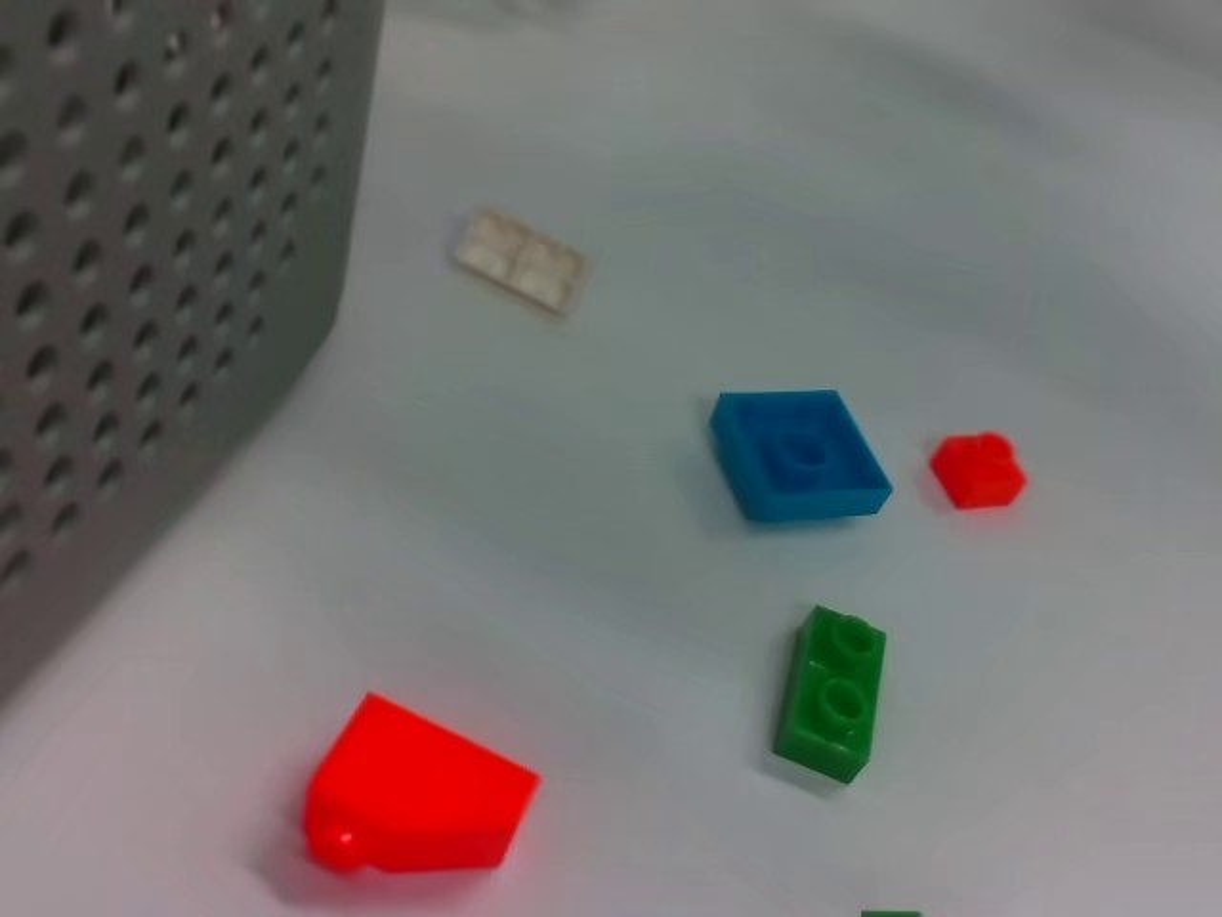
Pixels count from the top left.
**Question:** Report the vector from the camera to the red wedge as three numbers in m, with axes x right, y down, z forward.
**Answer:** [-0.028, 0.050, 0.181]

